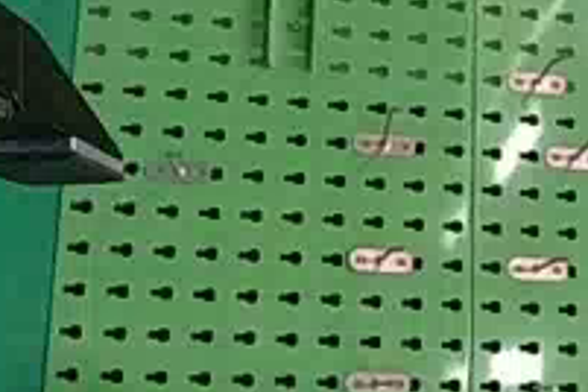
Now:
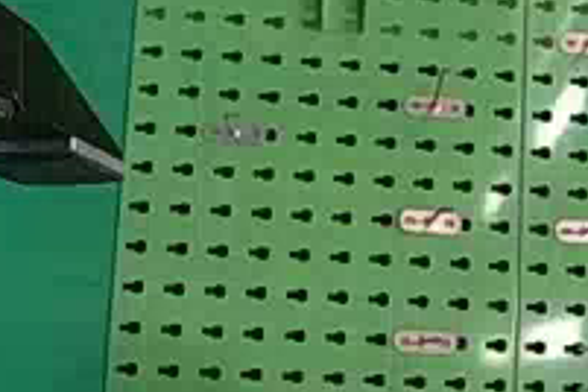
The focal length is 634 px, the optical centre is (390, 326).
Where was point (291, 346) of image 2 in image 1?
[238, 391]
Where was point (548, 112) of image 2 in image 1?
[498, 150]
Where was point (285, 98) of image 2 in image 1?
[231, 135]
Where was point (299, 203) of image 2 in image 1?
[247, 243]
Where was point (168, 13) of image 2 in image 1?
[108, 49]
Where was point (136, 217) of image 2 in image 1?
[74, 259]
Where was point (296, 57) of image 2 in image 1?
[243, 94]
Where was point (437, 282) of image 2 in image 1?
[389, 322]
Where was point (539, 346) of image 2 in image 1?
[494, 385]
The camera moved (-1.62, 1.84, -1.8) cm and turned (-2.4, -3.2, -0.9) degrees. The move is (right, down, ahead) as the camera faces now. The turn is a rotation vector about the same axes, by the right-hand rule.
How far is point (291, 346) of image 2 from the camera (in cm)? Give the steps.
In image 1: (238, 391)
Lens distortion: small
Corrected for the turn = (238, 391) rotated by (2.4, 3.2, 0.9) degrees = (275, 362)
Disparity in x = 275 - 291 = -16 px
Pixels from centre = 275 - 390 = -115 px
Depth = (focal length · move right - pixels from centre · move ahead) / disparity = (634 · (-1.62) - (-115) · (-1.8)) / (-16) = (-1027.08 - 207) / (-16) = -1234.08 / (-16) = 77.1 cm
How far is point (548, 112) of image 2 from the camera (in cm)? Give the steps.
In image 1: (498, 150)
Lens distortion: small
Corrected for the turn = (498, 150) rotated by (2.4, 3.2, 0.9) degrees = (539, 121)
Disparity in x = 539 - 548 = -9 px, too small to triangulate
Depth by eye ≈ 81.9 cm
